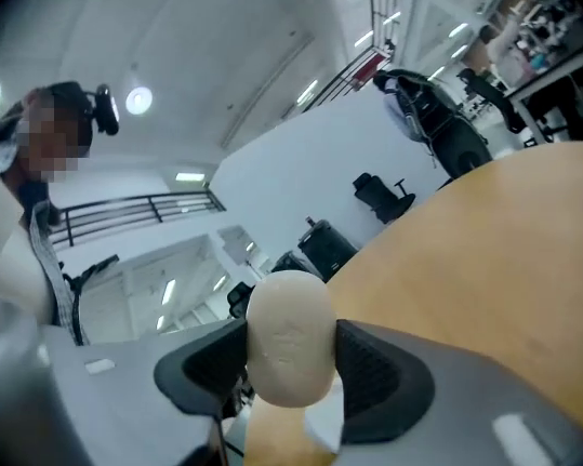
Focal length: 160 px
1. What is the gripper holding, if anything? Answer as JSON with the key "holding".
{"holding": "a cream-coloured oval object that looks like a bar of soap"}
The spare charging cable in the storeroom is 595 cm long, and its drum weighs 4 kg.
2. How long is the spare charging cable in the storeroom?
The spare charging cable is 595 cm long.
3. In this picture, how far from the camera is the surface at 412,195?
1.73 meters
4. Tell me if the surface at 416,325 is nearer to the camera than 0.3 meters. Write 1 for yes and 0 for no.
1
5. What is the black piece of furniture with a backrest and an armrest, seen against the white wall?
It is an office chair.
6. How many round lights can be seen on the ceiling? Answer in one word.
One
